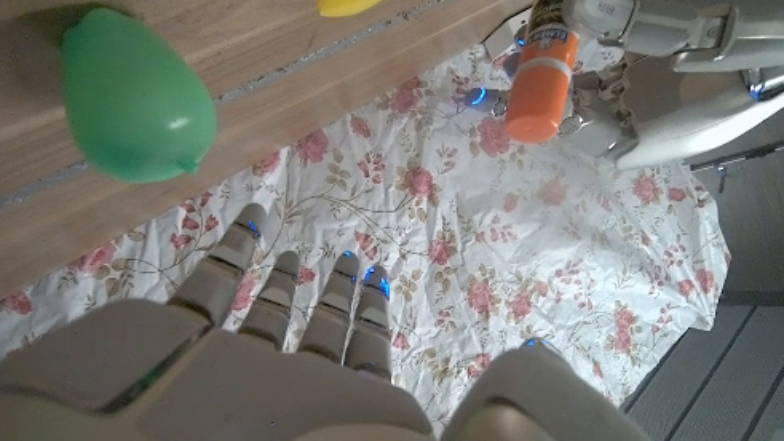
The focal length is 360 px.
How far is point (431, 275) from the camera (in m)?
0.686
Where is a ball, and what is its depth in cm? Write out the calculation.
Position in the image: (136, 93)
Opposite edges: (80, 150), (176, 54)
Span in pixels = sqrt((176 - 80)^2 + (150 - 54)^2) = 136 px
True span: about 6.5 cm
Distance from the camera = focal length * true span / span in pixels = 360 * 6.5 / 136 = 17.2 cm
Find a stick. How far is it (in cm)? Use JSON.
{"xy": [545, 63], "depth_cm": 17.8}
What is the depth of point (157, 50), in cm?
17.9
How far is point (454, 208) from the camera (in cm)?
69.7
